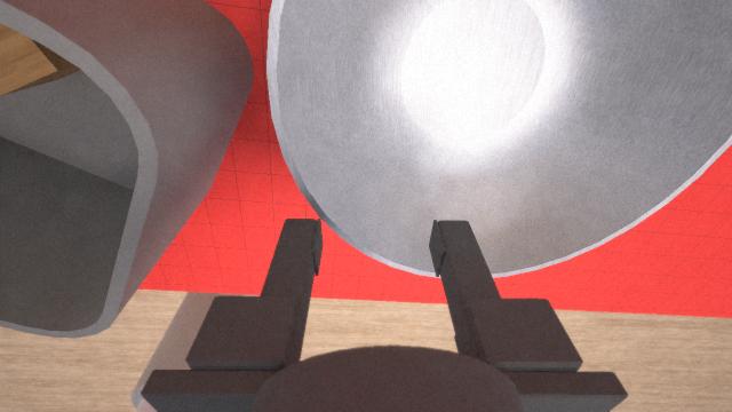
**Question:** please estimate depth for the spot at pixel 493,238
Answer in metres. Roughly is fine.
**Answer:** Looks like 0.16 m.

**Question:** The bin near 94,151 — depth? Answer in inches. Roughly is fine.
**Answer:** That's 6 in.

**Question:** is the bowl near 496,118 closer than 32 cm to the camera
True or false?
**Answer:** True

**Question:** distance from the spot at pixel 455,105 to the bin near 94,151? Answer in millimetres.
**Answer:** They're about 192 mm apart.

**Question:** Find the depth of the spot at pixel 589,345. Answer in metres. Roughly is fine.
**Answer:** The spot at pixel 589,345 sits about 1.54 m away.

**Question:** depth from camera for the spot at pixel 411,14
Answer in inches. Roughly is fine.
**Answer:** That's 5 in.

